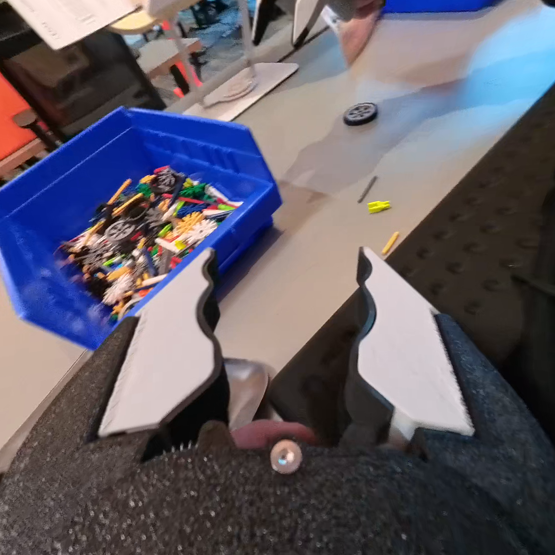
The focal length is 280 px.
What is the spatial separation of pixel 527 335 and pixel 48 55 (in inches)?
60.19

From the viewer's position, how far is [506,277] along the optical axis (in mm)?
175

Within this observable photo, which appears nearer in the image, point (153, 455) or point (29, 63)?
point (153, 455)

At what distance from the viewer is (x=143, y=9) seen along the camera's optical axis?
407 mm

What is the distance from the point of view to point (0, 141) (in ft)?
4.428

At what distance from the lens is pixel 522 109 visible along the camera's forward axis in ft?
0.926

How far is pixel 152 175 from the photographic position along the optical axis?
449 mm

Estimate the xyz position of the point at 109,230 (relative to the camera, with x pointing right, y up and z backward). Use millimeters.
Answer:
(-217, 62, -378)

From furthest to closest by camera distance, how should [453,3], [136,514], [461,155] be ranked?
1. [453,3]
2. [461,155]
3. [136,514]

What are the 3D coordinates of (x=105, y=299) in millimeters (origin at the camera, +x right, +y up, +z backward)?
(-183, -23, -312)

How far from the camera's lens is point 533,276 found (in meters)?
0.169

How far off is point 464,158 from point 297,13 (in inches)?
7.92

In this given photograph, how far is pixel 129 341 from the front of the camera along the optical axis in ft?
0.271

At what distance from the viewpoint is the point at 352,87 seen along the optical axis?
1.416ft

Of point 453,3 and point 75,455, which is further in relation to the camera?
point 453,3

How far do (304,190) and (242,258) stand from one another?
0.364 feet

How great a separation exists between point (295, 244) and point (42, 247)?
0.992 feet

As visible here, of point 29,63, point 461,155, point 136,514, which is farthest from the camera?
point 29,63

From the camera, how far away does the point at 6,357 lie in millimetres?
337

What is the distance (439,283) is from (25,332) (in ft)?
1.472

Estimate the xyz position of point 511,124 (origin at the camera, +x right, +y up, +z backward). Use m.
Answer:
(0.243, 0.159, -0.277)

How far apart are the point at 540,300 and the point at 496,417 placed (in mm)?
153

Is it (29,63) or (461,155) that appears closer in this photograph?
(461,155)
